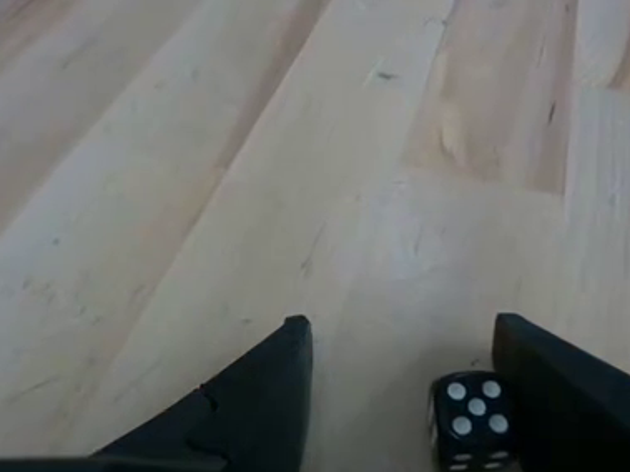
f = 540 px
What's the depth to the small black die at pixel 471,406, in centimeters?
Roughly 9.4 centimeters.

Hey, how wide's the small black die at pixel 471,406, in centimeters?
It measures about 1.4 centimeters.

